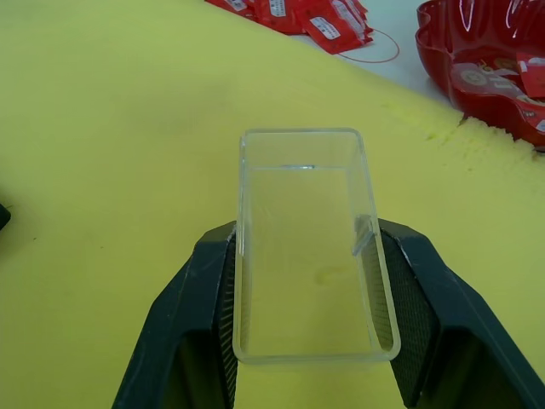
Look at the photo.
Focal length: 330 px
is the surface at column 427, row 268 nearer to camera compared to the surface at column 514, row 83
Yes
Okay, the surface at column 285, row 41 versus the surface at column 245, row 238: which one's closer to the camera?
The surface at column 245, row 238
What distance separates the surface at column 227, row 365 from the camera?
6.5 centimeters
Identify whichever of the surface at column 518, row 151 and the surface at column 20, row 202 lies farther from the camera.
The surface at column 518, row 151
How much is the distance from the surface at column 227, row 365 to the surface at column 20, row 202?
15.6 centimeters
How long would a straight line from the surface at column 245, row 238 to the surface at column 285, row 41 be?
25.9 centimeters
